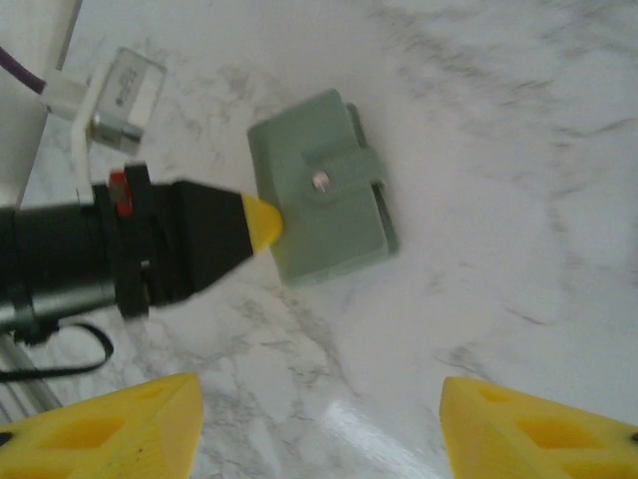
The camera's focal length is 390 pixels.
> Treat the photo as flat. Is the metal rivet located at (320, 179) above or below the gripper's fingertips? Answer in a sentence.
The metal rivet located at (320, 179) appears above the gripper's fingertips in the photo.
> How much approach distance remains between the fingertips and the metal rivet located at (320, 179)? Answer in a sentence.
In the pointing direction, the distance still to close between the jaws and the metal rivet located at (320, 179) is 0.155 m.
